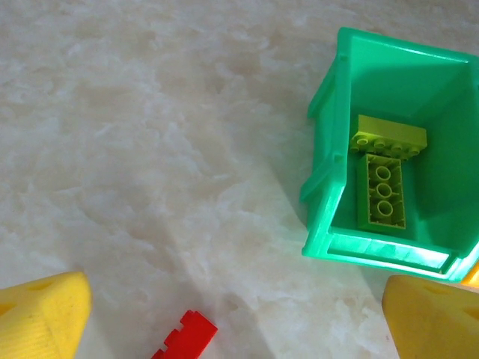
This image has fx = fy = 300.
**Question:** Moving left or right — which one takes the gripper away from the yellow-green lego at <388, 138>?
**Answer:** left

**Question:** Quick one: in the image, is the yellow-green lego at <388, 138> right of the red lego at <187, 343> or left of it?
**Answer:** right

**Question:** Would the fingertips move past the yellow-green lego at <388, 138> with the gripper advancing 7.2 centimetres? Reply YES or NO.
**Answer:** NO

